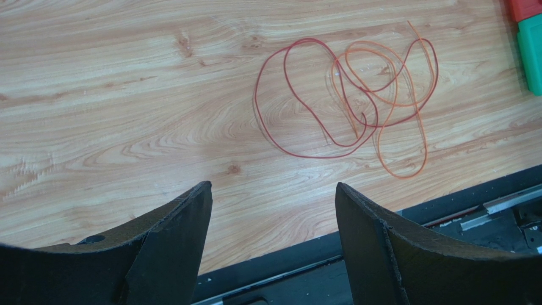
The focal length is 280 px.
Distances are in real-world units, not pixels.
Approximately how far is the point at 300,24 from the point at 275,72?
0.263 ft

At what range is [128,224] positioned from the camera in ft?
0.290

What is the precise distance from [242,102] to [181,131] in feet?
0.284

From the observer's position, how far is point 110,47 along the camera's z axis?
1.087 ft

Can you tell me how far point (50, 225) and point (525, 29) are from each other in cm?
70.9

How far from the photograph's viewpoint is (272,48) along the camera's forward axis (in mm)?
373

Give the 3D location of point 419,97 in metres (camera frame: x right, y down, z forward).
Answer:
(0.219, -0.087, 0.415)

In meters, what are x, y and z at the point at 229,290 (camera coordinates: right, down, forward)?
(-0.058, 0.172, 0.346)

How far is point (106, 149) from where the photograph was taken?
323 mm

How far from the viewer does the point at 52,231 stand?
30.7 centimetres

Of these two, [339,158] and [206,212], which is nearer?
[206,212]

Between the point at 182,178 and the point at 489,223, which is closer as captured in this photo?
the point at 182,178

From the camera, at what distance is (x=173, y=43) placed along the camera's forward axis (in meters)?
0.347

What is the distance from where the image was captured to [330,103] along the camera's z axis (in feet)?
1.262

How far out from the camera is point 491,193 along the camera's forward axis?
0.436m

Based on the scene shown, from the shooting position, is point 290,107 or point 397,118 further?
point 397,118

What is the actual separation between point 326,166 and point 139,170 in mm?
238

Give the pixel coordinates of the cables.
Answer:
(365, 123)
